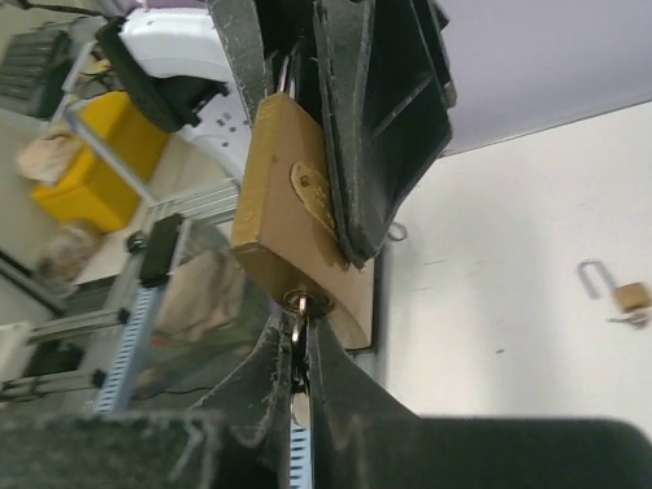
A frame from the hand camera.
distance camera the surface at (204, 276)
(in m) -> 1.157 m.
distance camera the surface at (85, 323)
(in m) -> 0.936 m.
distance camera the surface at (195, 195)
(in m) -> 1.108 m.
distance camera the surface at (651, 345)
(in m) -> 0.506 m.
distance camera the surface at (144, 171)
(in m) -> 2.899 m.
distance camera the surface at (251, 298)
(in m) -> 1.116 m.
